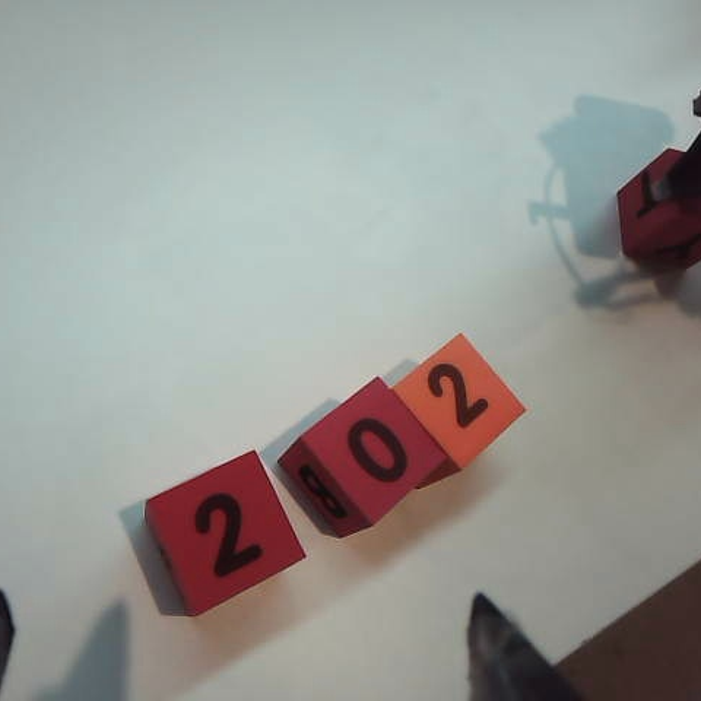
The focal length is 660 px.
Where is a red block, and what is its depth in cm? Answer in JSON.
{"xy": [222, 532], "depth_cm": 27.3}
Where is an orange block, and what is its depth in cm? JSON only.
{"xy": [456, 395], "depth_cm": 31.6}
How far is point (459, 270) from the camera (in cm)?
41.4
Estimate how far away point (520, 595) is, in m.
0.346
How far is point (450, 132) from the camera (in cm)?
45.5
